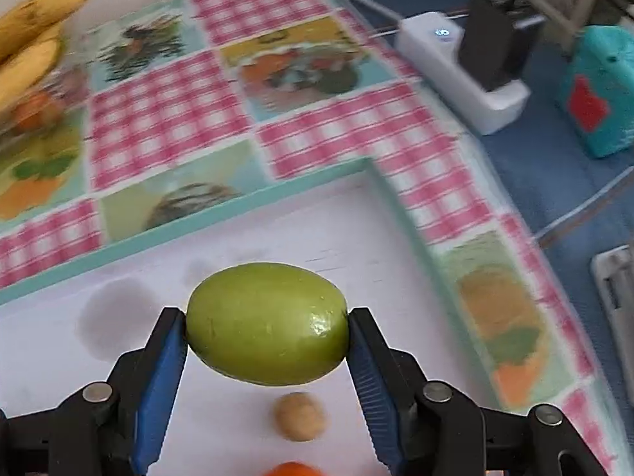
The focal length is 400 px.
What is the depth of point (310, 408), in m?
0.166
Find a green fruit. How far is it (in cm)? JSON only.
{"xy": [269, 324], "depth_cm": 10.2}
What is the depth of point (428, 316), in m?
0.196
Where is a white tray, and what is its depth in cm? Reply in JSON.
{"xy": [40, 344], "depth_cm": 21.5}
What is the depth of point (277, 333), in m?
0.101
